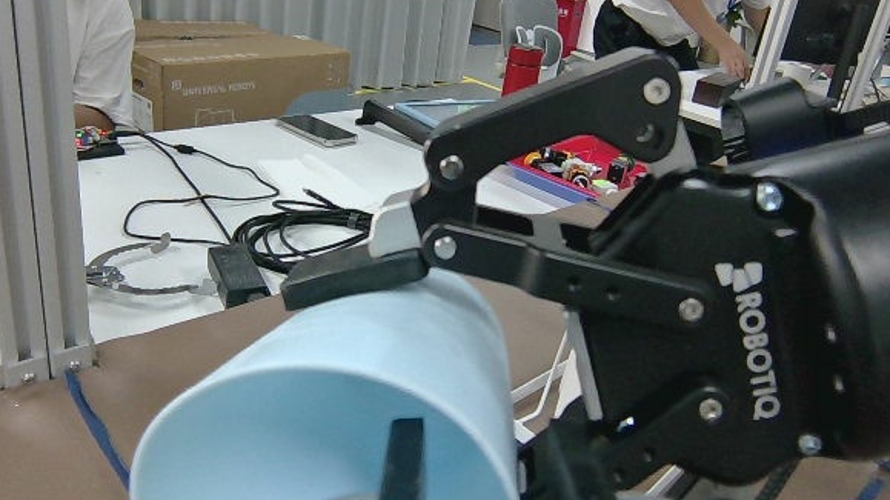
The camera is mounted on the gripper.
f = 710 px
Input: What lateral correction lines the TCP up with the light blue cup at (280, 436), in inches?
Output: left by 2.0
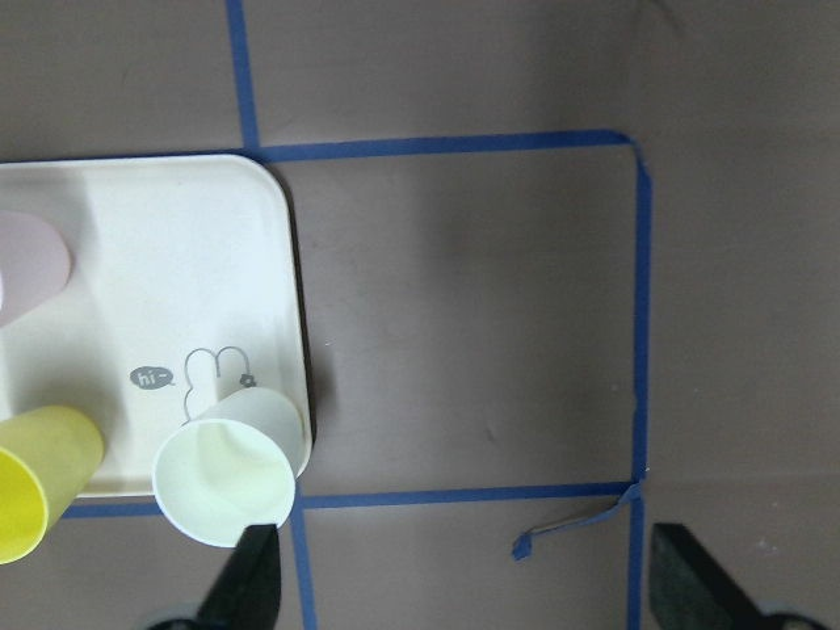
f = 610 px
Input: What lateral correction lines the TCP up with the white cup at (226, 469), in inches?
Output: left by 5.7
